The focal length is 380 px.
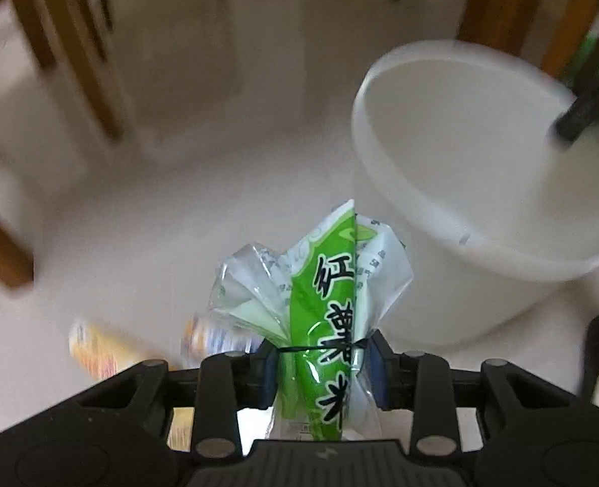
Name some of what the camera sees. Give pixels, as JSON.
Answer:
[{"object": "white bucket", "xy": [482, 232]}]

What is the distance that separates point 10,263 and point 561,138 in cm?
70.7

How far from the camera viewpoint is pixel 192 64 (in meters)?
0.715

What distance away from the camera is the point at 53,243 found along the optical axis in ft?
1.672

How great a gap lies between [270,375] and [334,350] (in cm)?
2.4

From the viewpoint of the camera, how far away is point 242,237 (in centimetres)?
50.9

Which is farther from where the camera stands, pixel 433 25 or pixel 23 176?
pixel 433 25

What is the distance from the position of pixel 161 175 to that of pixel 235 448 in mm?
569

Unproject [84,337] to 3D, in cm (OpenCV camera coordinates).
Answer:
(-26.4, 11.1, 38.6)

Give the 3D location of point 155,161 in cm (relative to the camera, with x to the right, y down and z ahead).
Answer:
(-24.4, -13.8, 58.2)

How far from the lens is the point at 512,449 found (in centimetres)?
5.2

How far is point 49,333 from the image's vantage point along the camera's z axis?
438 mm

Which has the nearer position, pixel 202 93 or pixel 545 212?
pixel 545 212

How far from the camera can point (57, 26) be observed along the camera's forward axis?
1.190 ft

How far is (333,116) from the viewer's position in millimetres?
626

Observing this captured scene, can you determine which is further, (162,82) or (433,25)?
(433,25)

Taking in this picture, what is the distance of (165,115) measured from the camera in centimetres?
63.7

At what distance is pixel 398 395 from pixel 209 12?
1.046 m
